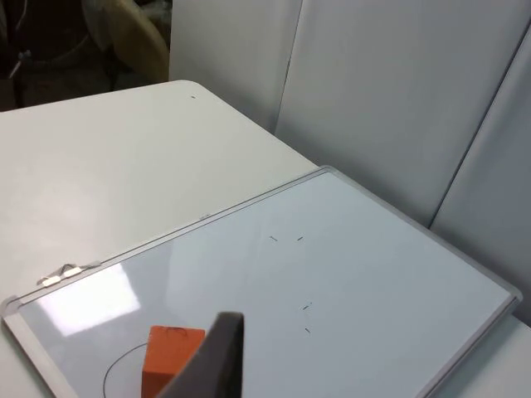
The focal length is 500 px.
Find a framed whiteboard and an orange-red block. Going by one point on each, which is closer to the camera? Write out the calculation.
Framed whiteboard: pixel (358, 303), depth ~ 67.7 cm
Orange-red block: pixel (172, 346), depth ~ 45.6 cm
Compare the depths: 45.6 < 67.7
Closer: orange-red block
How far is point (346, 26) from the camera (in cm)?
85.5
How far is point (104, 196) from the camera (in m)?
0.770
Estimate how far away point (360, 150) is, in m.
0.918
